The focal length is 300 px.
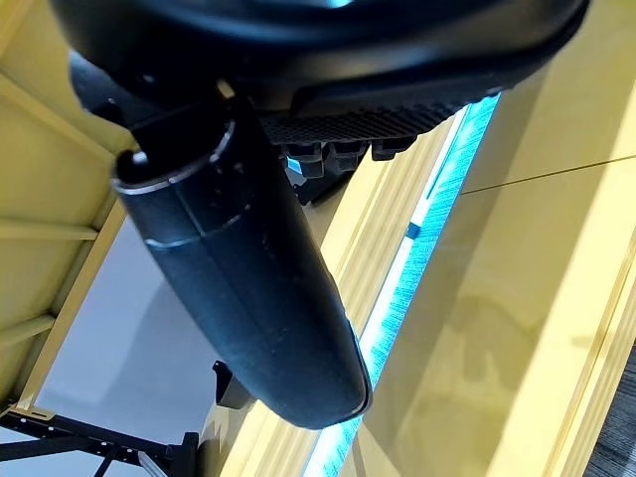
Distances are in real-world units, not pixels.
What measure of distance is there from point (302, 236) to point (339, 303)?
2.2 cm

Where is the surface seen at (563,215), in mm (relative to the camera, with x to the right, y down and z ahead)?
(399, -53, 487)

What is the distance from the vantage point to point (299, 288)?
6.3 centimetres

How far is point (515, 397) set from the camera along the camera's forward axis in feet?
1.367

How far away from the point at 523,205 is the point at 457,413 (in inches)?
15.59

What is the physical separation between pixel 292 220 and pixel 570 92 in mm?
793

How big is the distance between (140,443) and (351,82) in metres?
1.013

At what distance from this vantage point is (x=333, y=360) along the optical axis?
72 millimetres

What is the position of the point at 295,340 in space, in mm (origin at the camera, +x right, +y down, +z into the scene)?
(-5, 20, 66)

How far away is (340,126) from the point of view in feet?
0.208

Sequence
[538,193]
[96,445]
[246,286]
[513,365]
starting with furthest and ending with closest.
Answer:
[96,445], [538,193], [513,365], [246,286]

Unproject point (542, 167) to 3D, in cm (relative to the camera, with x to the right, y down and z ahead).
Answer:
(42.6, -15.3, 57.1)

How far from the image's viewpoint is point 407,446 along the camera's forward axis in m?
0.551

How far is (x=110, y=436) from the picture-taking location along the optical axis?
74.9cm

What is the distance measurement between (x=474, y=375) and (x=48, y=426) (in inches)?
36.70

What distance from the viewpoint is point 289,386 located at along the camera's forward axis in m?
0.071

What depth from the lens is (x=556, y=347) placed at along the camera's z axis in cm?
40.1

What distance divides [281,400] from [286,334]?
0.069 feet

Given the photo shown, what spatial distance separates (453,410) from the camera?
0.498 metres

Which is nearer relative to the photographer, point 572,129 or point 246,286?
point 246,286

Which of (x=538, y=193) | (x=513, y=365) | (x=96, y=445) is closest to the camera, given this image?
(x=513, y=365)

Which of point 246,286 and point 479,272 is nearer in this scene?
point 246,286

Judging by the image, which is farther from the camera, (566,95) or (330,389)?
(566,95)
